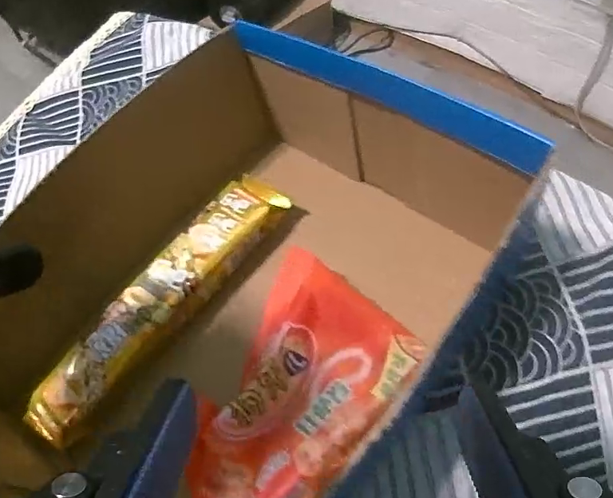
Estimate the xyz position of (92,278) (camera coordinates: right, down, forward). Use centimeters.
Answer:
(-14.8, 2.0, 32.0)

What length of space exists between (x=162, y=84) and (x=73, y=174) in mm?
79

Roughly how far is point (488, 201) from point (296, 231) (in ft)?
0.441

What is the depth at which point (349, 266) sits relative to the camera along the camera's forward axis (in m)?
0.320

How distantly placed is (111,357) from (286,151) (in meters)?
0.204

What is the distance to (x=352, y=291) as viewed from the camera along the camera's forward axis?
27.6cm

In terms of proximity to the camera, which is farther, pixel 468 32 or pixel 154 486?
pixel 468 32

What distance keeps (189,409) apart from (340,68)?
0.219 m

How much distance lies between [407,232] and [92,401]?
0.228 metres

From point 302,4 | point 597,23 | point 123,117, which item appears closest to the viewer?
point 123,117

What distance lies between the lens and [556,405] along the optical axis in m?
0.235

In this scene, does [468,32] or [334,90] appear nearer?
[334,90]

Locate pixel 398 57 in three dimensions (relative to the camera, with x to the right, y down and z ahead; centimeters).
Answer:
(18.6, -39.4, 94.9)

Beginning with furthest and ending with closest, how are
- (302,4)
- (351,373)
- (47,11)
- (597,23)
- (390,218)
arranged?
(302,4) > (47,11) > (597,23) > (390,218) > (351,373)

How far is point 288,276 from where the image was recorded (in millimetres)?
280

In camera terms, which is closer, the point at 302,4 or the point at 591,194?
the point at 591,194

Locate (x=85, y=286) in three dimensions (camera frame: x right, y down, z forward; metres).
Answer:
(-0.153, 0.024, 0.316)

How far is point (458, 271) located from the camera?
0.300 metres

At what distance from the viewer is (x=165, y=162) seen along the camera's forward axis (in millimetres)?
325

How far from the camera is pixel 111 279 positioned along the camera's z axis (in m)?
0.333

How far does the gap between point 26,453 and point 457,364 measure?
0.278 m

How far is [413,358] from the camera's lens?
257 millimetres

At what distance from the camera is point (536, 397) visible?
0.788 ft
